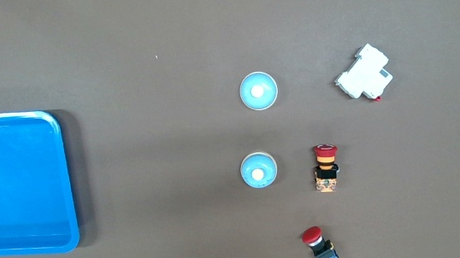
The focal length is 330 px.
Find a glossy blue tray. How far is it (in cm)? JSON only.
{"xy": [32, 206], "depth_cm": 62.5}
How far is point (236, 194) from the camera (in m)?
0.600
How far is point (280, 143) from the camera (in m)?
0.578
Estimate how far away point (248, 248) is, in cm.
61.9
